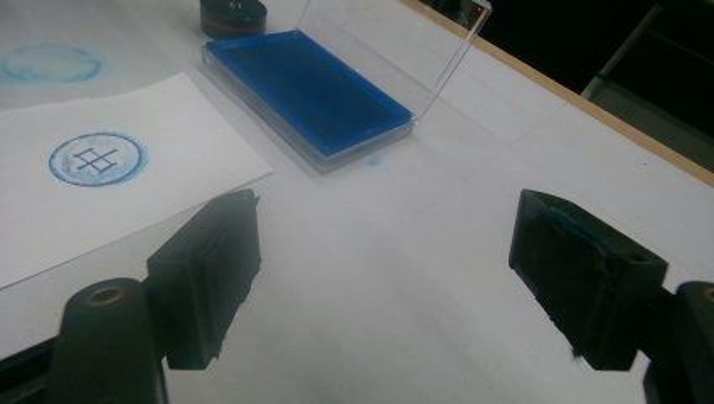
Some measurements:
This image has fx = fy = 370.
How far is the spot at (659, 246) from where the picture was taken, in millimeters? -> 253
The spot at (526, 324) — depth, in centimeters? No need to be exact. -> 18
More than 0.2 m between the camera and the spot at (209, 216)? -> No
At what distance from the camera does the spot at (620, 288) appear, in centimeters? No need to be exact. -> 6
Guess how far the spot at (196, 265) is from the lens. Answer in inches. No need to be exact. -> 3
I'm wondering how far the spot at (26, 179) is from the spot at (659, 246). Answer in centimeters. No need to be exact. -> 38
